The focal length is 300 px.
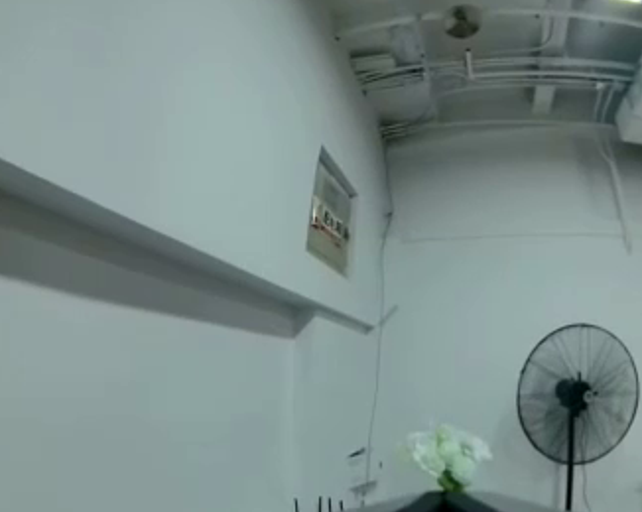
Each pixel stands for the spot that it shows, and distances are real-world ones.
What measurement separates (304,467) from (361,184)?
163.3 cm

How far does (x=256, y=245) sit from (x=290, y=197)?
29.8 cm

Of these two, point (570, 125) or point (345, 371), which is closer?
point (345, 371)

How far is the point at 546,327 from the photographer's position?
141.2 centimetres

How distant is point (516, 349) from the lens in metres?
1.447

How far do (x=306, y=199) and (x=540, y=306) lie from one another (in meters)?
1.482

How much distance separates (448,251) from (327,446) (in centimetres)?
144.6

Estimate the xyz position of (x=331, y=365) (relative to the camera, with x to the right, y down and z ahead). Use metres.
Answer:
(0.035, 0.546, 1.471)

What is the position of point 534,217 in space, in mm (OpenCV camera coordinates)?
(1405, -351, 1731)

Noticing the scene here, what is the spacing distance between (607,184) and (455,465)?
7.782 feet

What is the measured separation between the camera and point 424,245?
202.1cm

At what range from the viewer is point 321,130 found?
1.538 meters

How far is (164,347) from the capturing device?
86.2cm

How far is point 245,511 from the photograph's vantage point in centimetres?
89.0

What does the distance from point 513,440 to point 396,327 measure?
41.11 inches

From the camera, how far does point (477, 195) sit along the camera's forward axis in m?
1.989

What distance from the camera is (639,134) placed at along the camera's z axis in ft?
4.546

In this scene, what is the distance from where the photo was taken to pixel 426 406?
1.567m

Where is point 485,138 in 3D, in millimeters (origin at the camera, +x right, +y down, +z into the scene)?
(1205, -1005, 2154)

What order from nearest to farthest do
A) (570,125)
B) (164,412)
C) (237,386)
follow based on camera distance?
1. (164,412)
2. (237,386)
3. (570,125)

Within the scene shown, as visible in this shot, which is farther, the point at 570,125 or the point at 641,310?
the point at 570,125

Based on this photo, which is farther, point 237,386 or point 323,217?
point 323,217

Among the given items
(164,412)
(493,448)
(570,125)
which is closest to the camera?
(164,412)
